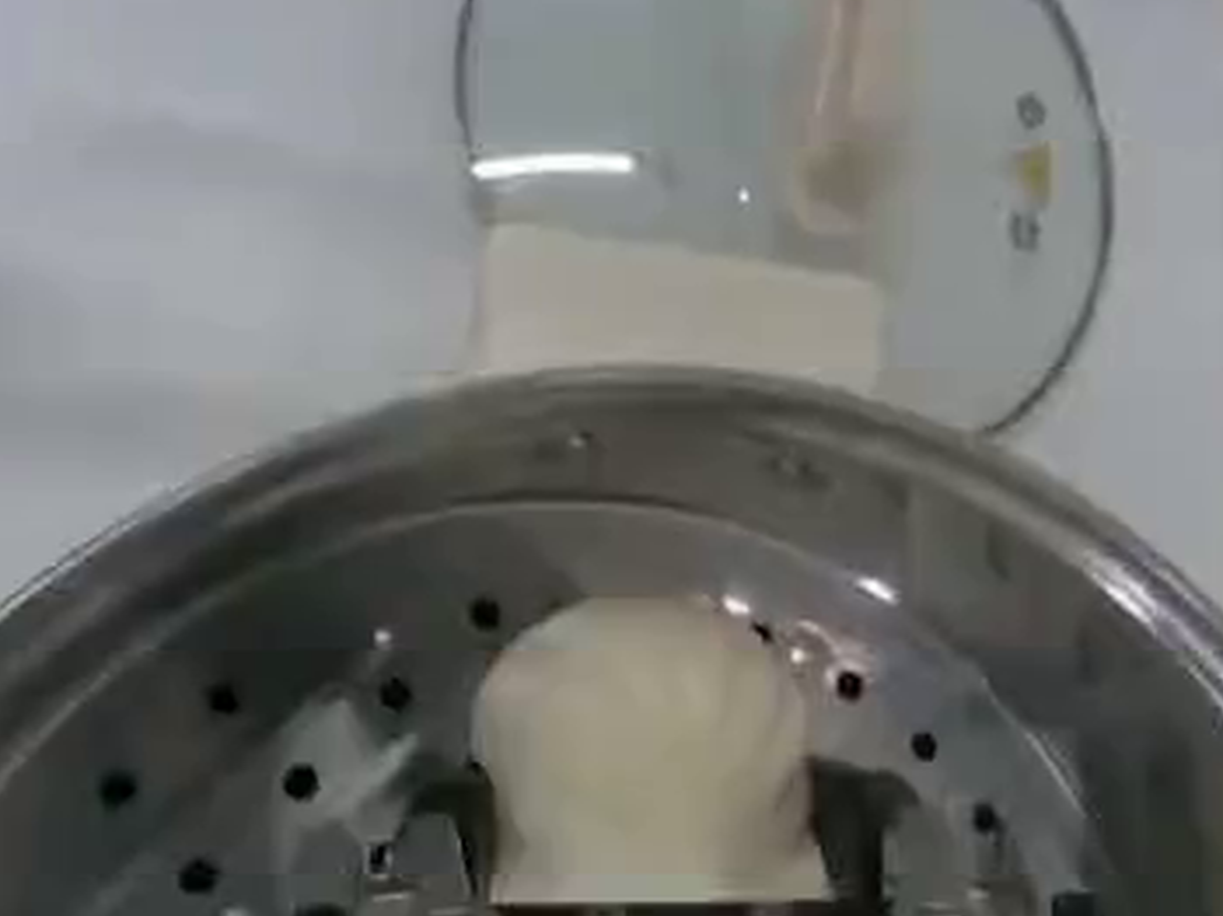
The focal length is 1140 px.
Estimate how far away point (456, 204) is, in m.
0.416
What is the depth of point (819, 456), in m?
0.193
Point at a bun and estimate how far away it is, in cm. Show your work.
Location: (641, 753)
Endpoints: (477, 754), (809, 747)
Span in the image = √((809 - 477)² + (754 - 747)²) = 332 px
True span ≈ 5.6 cm
Depth = focal length · true span / span in the image = 1140 · 5.6 / 332 = 19.2 cm
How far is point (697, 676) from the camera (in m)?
0.189
